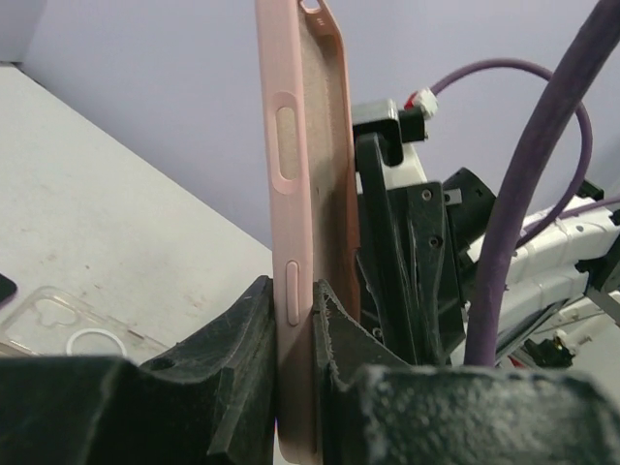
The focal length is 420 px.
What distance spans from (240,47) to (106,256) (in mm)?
427

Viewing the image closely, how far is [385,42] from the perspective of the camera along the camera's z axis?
0.69 meters

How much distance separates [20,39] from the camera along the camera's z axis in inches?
28.64

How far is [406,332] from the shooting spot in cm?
20.2

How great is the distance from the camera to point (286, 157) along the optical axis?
11.1 centimetres

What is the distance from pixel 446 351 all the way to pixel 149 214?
503mm

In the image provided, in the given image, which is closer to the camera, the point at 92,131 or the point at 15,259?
the point at 15,259

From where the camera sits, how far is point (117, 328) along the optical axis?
41.8 cm

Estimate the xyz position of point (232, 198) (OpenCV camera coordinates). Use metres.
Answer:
(-0.147, -0.065, 0.801)

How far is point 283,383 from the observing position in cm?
10.7

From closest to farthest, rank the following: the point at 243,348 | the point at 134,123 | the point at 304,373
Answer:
1. the point at 243,348
2. the point at 304,373
3. the point at 134,123

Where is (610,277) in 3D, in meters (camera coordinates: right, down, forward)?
(0.340, 0.051, 0.468)

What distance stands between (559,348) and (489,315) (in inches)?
55.56

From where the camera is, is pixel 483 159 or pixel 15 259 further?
pixel 483 159

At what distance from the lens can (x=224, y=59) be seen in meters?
0.72

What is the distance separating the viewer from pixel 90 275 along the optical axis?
0.45 metres

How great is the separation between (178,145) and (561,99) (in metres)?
0.76

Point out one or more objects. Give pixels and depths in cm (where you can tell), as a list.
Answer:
- clear case (41,318)
- purple cable (530,174)
- pink phone case (307,194): 11.2 cm
